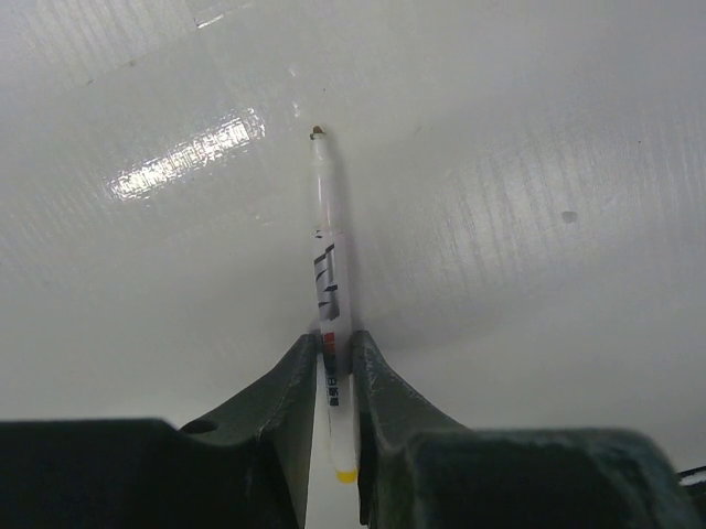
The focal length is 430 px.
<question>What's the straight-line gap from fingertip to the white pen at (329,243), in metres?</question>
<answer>Approximately 0.042 m.</answer>
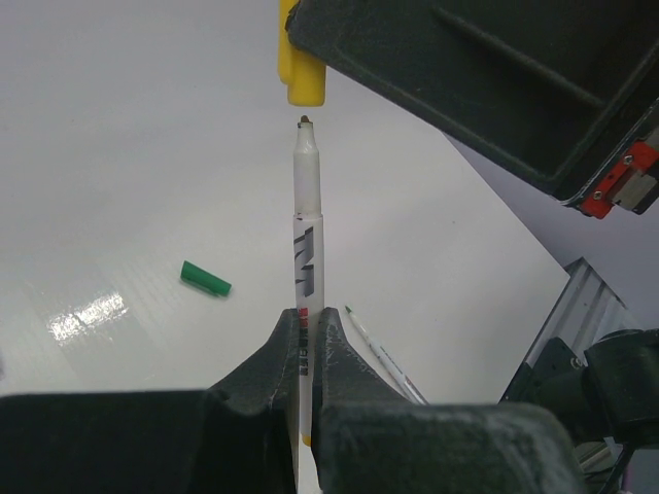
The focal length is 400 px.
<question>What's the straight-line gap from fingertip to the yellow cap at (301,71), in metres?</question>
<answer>Approximately 0.083 m.</answer>
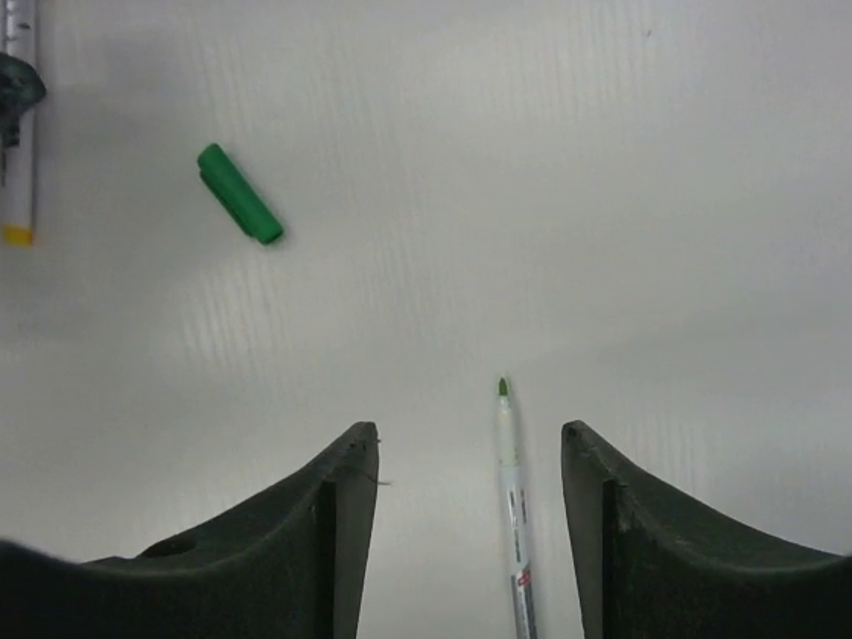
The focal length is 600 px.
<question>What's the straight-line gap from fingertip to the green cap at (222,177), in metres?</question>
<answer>Approximately 0.157 m.</answer>
